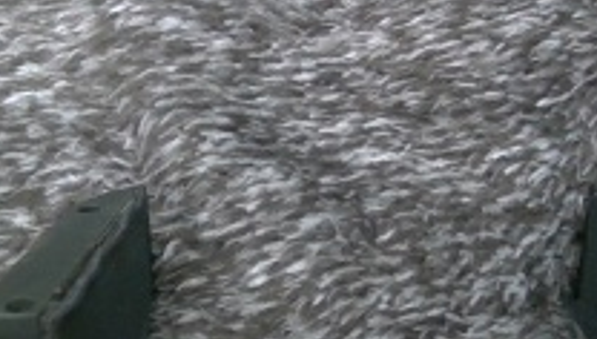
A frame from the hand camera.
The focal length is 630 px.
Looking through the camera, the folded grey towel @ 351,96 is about 11.1 cm away.
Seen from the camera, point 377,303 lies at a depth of 8.9 cm.
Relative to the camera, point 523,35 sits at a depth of 11.8 cm.
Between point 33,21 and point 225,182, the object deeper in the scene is point 33,21.
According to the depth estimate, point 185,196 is 9.7 cm from the camera.
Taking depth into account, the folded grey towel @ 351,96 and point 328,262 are 3.3 cm apart.
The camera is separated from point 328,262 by 9.2 cm.
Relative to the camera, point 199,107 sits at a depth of 10.4 cm.
